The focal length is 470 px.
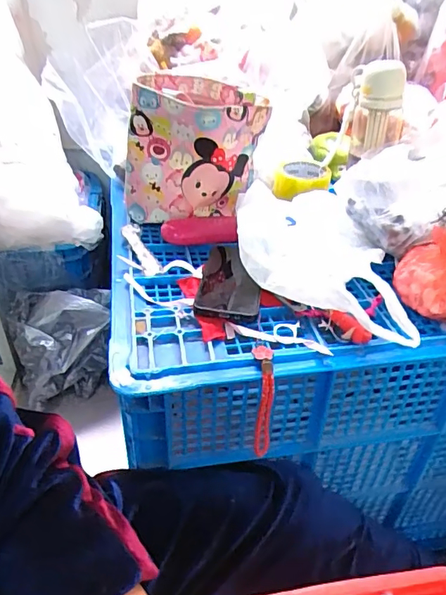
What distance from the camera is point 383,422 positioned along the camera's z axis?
615mm

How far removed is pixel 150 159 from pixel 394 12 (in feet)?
2.283

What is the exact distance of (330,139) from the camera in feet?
3.190

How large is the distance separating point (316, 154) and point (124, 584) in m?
0.822

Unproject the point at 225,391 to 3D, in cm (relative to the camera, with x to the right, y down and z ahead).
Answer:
(0.3, 10.6, 53.4)

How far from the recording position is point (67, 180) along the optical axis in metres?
1.019

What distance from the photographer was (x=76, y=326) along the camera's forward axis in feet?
3.372

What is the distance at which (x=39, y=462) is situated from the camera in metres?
0.336

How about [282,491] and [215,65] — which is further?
[215,65]

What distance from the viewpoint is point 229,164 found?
708 mm

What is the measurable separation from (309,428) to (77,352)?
610 mm

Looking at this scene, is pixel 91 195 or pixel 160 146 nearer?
pixel 160 146

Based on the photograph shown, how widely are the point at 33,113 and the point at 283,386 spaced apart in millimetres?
808

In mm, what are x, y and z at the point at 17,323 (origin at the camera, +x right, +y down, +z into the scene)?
(-440, 56, 1015)

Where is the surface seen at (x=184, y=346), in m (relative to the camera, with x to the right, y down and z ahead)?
(-0.044, 0.056, 0.542)

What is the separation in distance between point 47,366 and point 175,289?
0.510 m

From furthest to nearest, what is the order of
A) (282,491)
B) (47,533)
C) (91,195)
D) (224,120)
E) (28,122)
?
1. (91,195)
2. (28,122)
3. (224,120)
4. (282,491)
5. (47,533)

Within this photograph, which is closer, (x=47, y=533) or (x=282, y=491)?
(x=47, y=533)

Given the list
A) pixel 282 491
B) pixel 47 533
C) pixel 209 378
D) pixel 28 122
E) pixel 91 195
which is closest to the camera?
pixel 47 533

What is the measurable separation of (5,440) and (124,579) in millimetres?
121

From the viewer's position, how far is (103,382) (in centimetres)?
114.5

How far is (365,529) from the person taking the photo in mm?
628

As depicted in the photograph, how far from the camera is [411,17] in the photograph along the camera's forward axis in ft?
3.631
